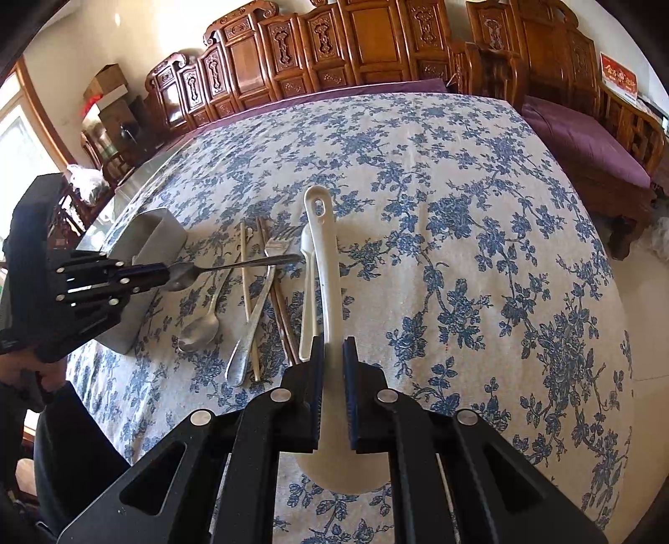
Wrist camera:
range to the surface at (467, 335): 17.1 cm
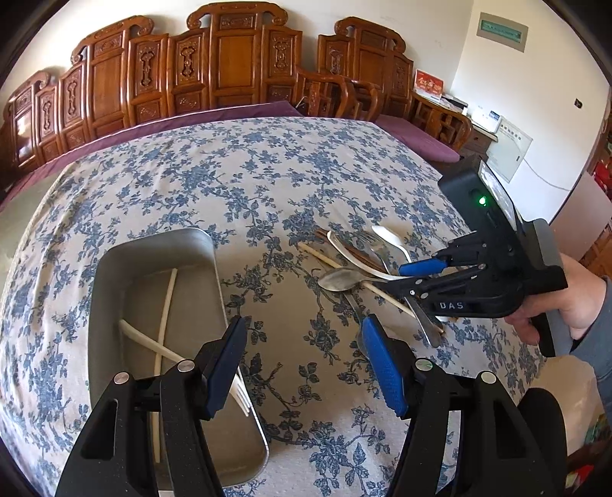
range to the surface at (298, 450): 14.2 cm
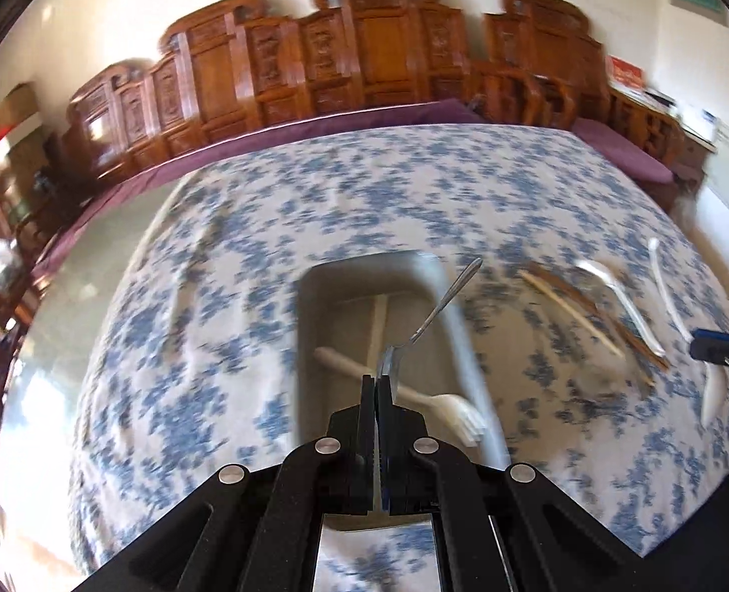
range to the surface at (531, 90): 61.5 cm
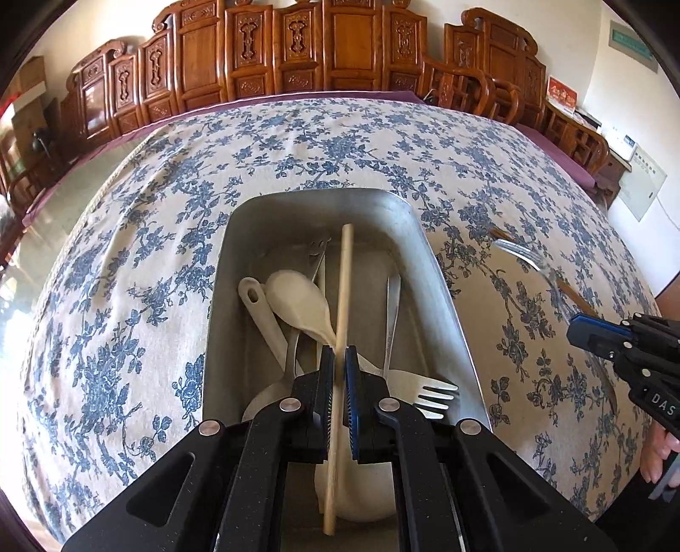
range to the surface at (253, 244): 18.6 cm
